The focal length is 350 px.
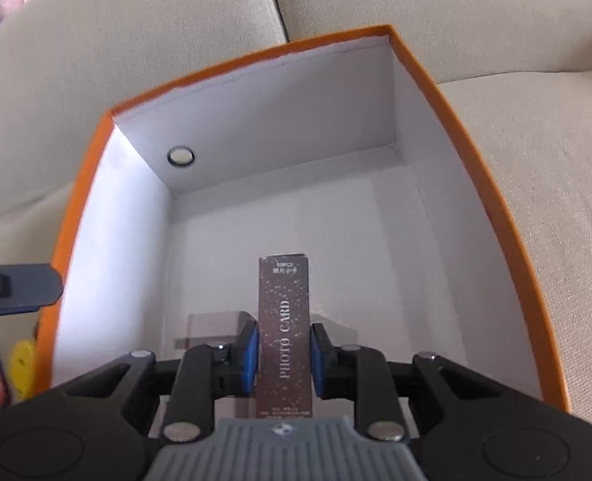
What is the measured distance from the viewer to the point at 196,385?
2.83 inches

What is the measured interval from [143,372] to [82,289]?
0.393ft

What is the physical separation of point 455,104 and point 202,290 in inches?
11.98

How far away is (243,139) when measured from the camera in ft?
0.80

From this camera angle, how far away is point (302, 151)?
0.853 feet

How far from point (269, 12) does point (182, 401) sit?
1.270 feet

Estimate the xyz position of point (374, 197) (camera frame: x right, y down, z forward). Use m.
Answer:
(0.058, -0.032, 0.252)

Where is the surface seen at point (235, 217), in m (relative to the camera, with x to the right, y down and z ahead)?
(-0.049, -0.019, 0.276)

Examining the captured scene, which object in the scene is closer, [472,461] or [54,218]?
[472,461]

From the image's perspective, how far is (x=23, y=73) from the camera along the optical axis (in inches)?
12.77

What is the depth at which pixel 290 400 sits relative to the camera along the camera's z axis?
4.41 inches

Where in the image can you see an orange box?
(495, 196)

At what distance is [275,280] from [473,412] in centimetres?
8.8

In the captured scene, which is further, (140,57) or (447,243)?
(140,57)

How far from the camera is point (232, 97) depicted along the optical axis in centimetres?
21.0

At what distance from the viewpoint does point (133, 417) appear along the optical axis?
0.210 feet

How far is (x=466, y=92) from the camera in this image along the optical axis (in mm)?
327

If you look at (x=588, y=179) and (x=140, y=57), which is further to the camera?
(x=140, y=57)
